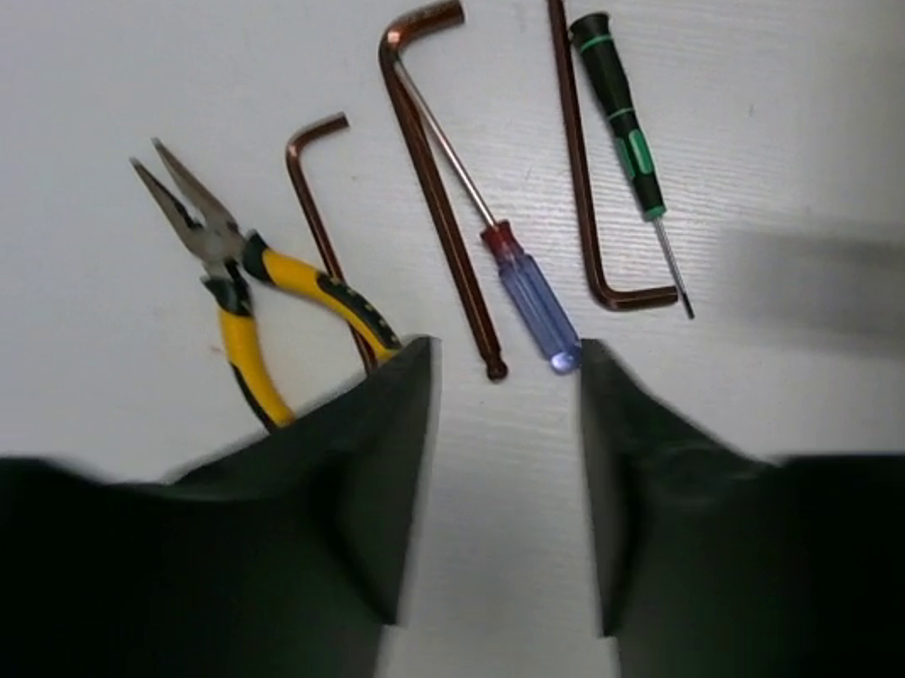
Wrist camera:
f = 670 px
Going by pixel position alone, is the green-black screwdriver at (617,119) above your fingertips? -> Yes
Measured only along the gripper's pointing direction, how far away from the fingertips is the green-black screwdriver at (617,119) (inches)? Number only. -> 6.7
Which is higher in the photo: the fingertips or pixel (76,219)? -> Pixel (76,219)
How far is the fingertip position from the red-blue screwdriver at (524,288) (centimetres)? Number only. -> 15.2
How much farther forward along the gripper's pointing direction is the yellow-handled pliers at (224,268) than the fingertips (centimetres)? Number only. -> 11.1
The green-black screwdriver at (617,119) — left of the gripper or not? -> No
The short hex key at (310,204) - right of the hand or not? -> No
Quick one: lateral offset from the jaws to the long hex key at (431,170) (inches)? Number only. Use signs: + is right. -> -1.6
